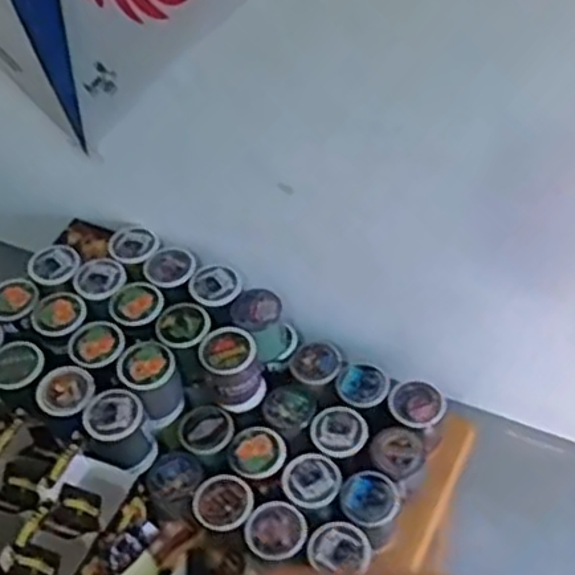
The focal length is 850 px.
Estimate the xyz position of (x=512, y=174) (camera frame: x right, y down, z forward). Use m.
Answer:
(0.178, -0.090, 0.671)

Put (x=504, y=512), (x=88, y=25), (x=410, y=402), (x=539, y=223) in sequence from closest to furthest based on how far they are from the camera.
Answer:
(x=539, y=223), (x=88, y=25), (x=410, y=402), (x=504, y=512)

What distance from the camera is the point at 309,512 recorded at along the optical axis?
81.2 centimetres

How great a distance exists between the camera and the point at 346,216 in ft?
2.576

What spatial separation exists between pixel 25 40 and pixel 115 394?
35.3 cm

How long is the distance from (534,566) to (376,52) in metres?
0.648

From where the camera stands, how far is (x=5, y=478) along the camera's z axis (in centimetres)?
81.2

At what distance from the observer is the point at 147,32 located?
0.738 m

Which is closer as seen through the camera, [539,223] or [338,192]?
[539,223]

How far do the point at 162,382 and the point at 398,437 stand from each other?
0.236 m

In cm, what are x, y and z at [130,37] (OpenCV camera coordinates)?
(-13.9, -22.2, 75.2)

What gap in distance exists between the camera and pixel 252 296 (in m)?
0.876

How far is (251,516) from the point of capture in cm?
79.9

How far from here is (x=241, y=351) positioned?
33.27 inches

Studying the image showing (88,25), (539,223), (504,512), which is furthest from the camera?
(504,512)

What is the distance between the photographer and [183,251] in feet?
3.066

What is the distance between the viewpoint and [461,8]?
0.593 metres

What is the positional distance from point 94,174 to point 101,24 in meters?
0.216

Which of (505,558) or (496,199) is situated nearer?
(496,199)

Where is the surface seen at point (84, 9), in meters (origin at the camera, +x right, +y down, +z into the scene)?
(-0.181, -0.247, 0.753)

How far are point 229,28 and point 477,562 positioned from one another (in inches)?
26.82

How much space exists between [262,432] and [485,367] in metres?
0.231

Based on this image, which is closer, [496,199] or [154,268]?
[496,199]
